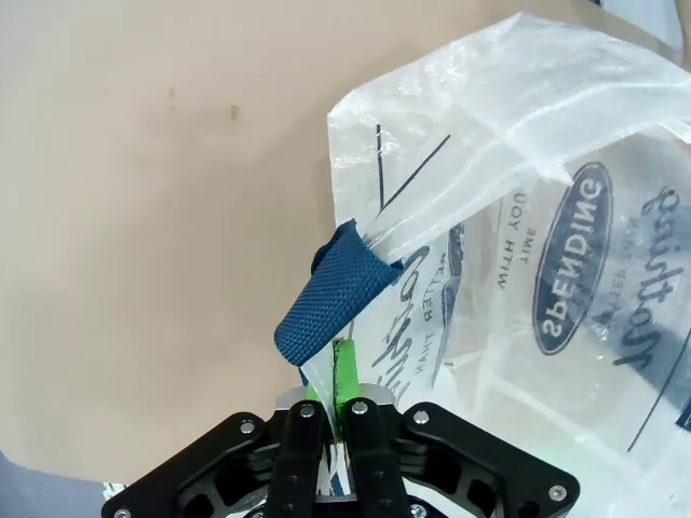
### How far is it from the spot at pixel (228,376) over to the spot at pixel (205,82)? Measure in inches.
The distance is about 10.6 inches.

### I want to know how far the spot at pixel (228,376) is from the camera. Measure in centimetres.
Roughly 35.4 centimetres from the viewpoint.

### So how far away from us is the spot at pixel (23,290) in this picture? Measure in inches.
About 11.3 inches.

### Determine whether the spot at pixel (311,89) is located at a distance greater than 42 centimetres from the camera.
no

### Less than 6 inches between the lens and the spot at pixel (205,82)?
no

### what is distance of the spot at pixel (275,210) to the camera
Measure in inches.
The spot at pixel (275,210) sits about 12.9 inches away.

